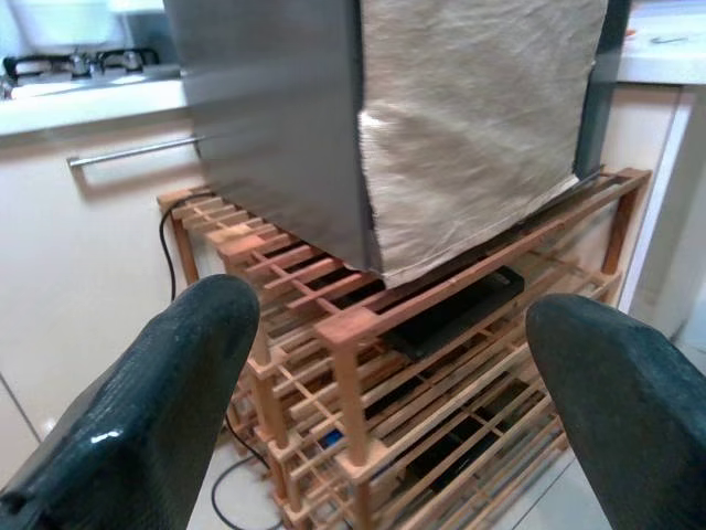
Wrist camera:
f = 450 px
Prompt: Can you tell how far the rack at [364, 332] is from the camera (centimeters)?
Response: 40.1 centimeters.

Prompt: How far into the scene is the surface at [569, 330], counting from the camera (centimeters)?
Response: 8.7 centimeters.

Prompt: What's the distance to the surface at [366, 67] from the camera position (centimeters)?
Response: 34.5 centimeters.

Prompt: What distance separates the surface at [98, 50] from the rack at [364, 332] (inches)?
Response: 33.0 inches.

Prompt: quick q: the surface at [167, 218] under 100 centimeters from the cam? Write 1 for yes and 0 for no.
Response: 1

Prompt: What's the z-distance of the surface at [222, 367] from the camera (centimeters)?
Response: 8.3 centimeters.

